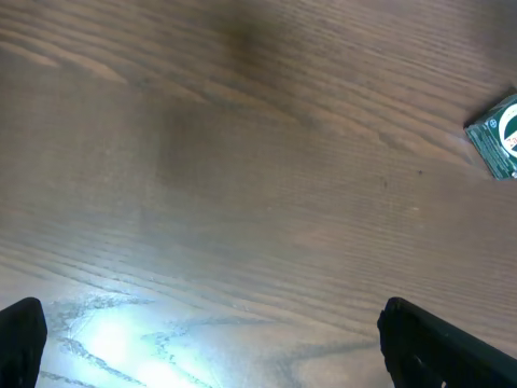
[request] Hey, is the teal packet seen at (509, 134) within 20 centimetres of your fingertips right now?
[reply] No
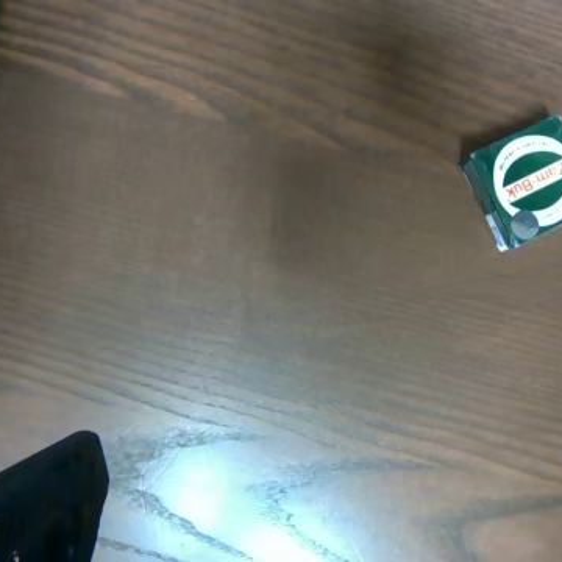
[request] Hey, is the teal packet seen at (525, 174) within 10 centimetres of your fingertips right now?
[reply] No
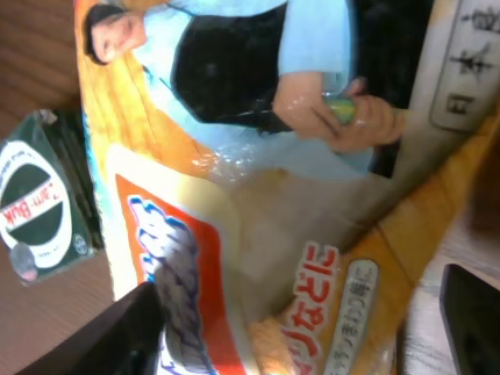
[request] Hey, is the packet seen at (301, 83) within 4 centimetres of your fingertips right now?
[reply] No
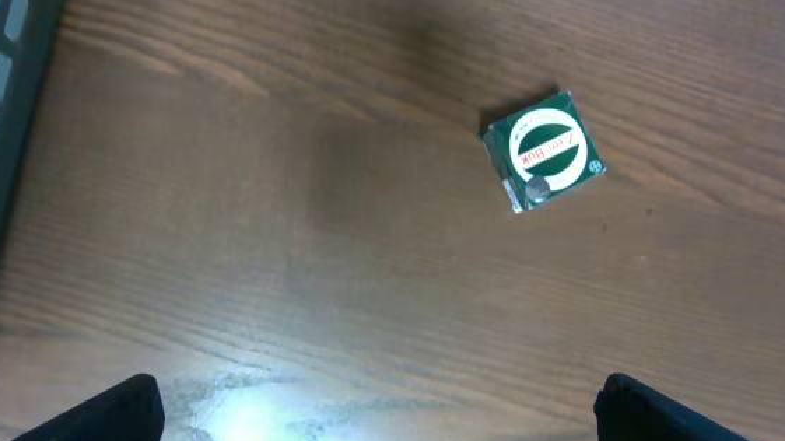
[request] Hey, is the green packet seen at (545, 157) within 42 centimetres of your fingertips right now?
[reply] Yes
